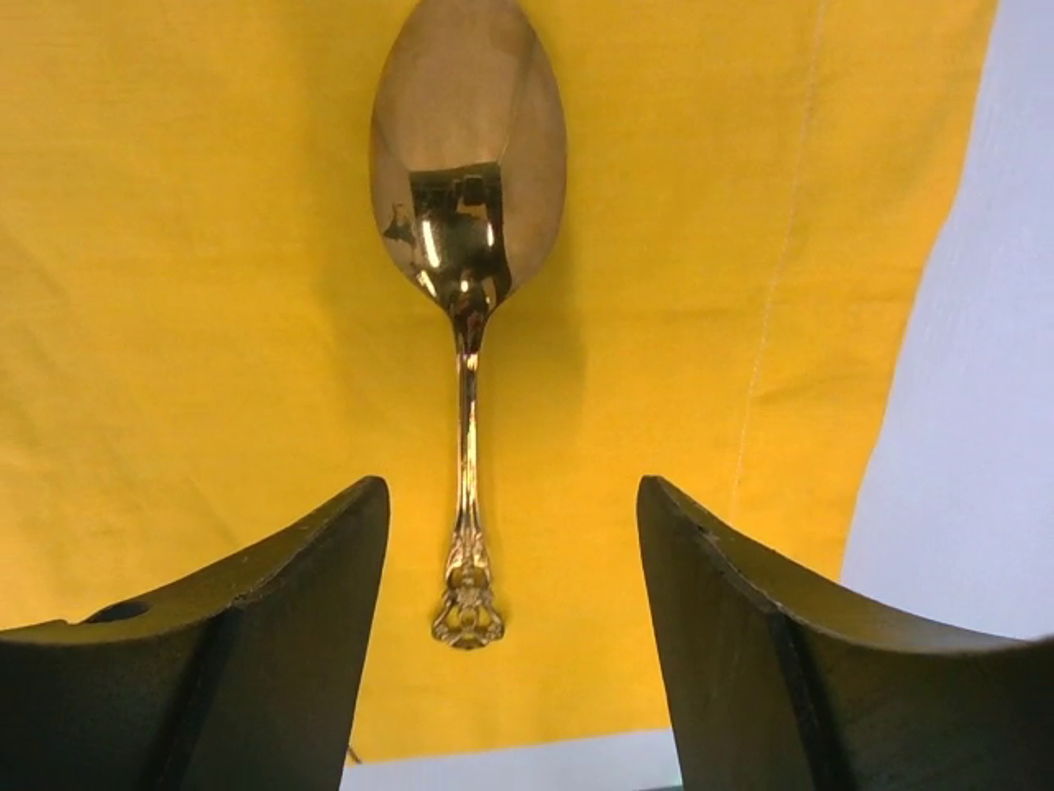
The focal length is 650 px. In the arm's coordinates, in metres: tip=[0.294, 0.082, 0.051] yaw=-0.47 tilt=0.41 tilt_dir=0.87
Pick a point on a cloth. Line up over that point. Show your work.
Cloth: pixel (221, 355)
Spot straight below the gripper: (499, 413)
Gap right in the picture ≈ -0.071 m
Gap up in the picture ≈ 0.020 m
Picture right, in the arm's axes = (cos(yaw), sin(yaw)) = (cos(-0.47), sin(-0.47)) = (0.892, -0.453)
Picture up, in the arm's axes = (-sin(yaw), cos(yaw)) = (0.453, 0.892)
Move = gap right · picture right + gap up · picture up = -0.071 · (0.892, -0.453) + 0.020 · (0.453, 0.892) = (-0.054, 0.050) m
New position = tip + move = (0.294, 0.082) + (-0.054, 0.050) = (0.240, 0.132) m
Distance to move = √((-0.054)² + 0.050²) = 0.074 m
Lined up before the move (within 0.02 m)? 0.074 ≥ 0.02, so no
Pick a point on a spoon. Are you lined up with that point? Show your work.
Spoon: pixel (470, 135)
Spot straight below the gripper: (499, 413)
Gap right in the picture ≈ -0.006 m
Gap up in the picture ≈ 0.073 m
Picture right, in the arm's axes = (cos(yaw), sin(yaw)) = (cos(-0.47), sin(-0.47)) = (0.892, -0.453)
Picture up, in the arm's axes = (-sin(yaw), cos(yaw)) = (0.453, 0.892)
Move = gap right · picture right + gap up · picture up = -0.006 · (0.892, -0.453) + 0.073 · (0.453, 0.892) = (0.028, 0.068) m
New position = tip + move = (0.294, 0.082) + (0.028, 0.068) = (0.322, 0.150) m
Distance to move = √(0.028² + 0.068²) = 0.074 m
Lined up (within 0.02 m)? 0.074 ≥ 0.02, so no
